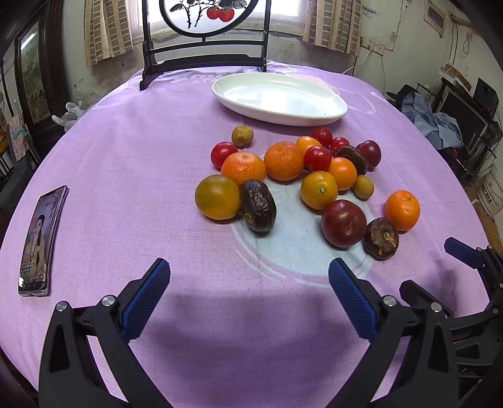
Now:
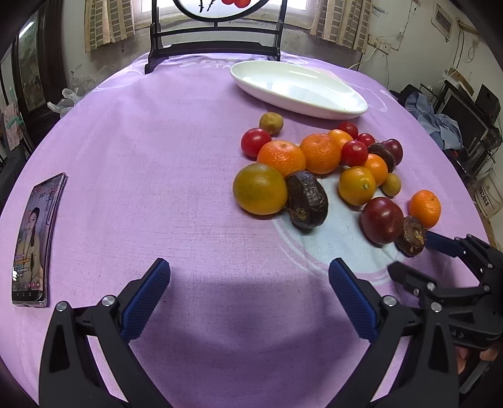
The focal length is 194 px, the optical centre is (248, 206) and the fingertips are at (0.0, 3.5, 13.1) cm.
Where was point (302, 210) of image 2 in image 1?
[249, 215]
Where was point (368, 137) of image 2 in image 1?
[342, 141]
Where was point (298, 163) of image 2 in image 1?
[255, 172]
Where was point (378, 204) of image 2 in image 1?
[337, 207]
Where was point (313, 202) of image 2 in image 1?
[257, 207]
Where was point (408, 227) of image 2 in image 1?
[376, 229]
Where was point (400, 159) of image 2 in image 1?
[378, 161]
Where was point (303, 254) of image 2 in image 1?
[256, 255]
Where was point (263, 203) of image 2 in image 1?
[216, 210]
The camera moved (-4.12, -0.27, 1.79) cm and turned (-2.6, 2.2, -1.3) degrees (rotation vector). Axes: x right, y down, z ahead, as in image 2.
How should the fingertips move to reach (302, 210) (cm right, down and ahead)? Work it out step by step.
Match in image 1: (249, 215)
Lens distortion: small
Corrected for the turn = (249, 215) rotated by (2.6, -2.2, 1.3) degrees = (241, 206)
Disparity in x = 241 - 302 = -61 px
Pixels from centre = 241 - 248 = -7 px
Depth = (focal length * move right - pixels from centre * move ahead) / disparity = (194 * (-4.12) - (-7) * 1.79) / (-61) = (-799.28 - (-12.53)) / (-61) = -786.75 / (-61) = 12.9 cm
Right of the camera = (x - centre x) * depth / focal length = (302 - 248) * 12.9 / 194 = 3.6 cm
Down from the camera = (y - centre y) * depth / focal length = (210 - 206) * 12.9 / 194 = 0.3 cm
From the fingertips = (right, down, depth) - fingertips = (3.6, 0.3, 12.9) - (0.0, 3.5, 13.1) = (3.6, -3.2, -0.2) cm
Would the fingertips close on that exact spot? no
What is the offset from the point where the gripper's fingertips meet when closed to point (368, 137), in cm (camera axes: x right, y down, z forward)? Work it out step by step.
Match in image 1: (342, 141)
Lens distortion: too large to triangulate
Estimated depth ~ 20.9 cm
Right of the camera ~ 15.9 cm
Down from the camera ~ -9.2 cm
From the fingertips = (right, down, depth) - fingertips = (15.9, -9.2, 20.9) - (0.0, 3.5, 13.1) = (15.9, -12.7, 7.8) cm
Would the fingertips close on that exact spot? no
